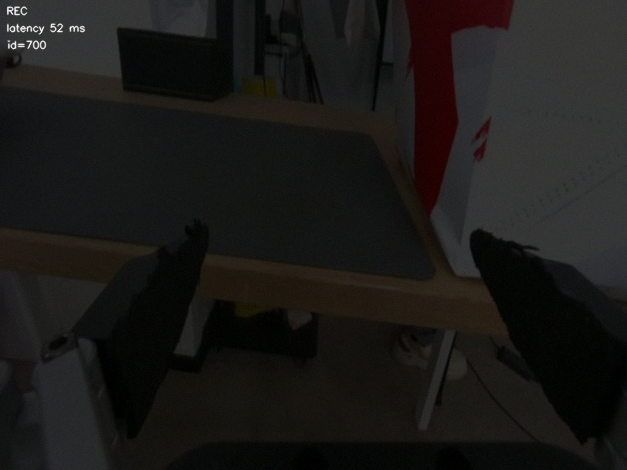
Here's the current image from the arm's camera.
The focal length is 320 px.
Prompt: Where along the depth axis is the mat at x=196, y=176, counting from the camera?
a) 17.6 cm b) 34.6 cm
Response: b

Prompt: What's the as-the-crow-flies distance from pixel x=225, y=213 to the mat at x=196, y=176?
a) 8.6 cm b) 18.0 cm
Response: a

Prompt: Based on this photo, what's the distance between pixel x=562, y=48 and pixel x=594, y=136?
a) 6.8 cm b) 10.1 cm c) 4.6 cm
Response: c

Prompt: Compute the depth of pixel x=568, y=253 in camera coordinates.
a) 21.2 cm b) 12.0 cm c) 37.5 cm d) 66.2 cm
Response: a

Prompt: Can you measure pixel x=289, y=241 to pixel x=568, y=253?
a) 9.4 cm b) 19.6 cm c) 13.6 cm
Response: b

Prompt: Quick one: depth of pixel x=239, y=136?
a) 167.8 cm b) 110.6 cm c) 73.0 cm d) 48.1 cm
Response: d

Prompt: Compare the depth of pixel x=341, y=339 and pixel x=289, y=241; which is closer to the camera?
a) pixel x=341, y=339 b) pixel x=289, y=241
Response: b

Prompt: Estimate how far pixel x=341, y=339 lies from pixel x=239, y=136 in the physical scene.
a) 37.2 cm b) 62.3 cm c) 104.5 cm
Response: c

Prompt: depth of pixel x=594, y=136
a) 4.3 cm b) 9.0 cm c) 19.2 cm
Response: c

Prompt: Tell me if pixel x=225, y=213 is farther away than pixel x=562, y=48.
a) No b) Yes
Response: b

